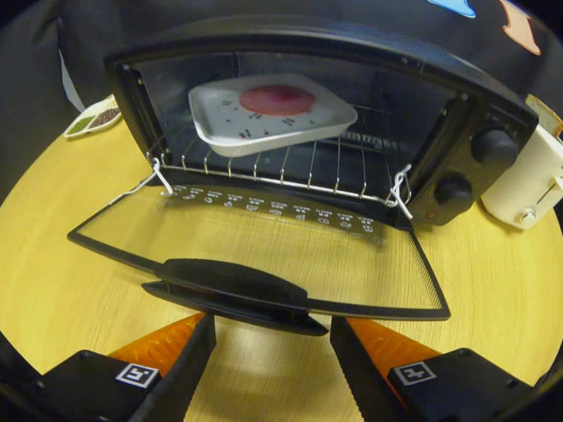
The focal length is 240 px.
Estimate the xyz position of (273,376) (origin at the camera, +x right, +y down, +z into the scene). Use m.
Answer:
(-0.005, 0.141, 0.137)

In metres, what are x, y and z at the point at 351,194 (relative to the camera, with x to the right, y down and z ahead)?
(0.063, -0.018, 0.211)

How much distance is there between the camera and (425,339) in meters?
0.148

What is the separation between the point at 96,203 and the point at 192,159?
5.19 inches

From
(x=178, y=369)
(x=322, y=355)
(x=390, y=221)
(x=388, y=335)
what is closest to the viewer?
(x=178, y=369)

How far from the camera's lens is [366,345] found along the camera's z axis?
9.4 cm

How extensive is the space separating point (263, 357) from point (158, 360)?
0.098 metres

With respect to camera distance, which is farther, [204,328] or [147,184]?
[147,184]

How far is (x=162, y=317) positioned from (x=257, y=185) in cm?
15.9

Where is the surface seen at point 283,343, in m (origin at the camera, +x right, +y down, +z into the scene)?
(0.002, 0.114, 0.156)

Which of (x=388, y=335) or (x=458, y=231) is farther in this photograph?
(x=458, y=231)

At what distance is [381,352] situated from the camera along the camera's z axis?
85mm

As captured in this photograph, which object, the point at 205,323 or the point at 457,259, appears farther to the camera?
the point at 457,259

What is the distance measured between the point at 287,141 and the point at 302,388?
0.238 m

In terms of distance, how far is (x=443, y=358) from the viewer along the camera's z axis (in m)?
0.061

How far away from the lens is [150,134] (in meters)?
0.193

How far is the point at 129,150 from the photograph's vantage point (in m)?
0.264

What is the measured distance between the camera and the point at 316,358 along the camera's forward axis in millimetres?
147

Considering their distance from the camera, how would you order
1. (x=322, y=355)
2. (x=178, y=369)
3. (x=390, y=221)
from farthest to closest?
(x=390, y=221) → (x=322, y=355) → (x=178, y=369)

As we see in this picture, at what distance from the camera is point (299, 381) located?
13.4 cm

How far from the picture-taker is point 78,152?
10.52 inches

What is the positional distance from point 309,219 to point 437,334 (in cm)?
17.1

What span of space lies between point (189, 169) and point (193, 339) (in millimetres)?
179
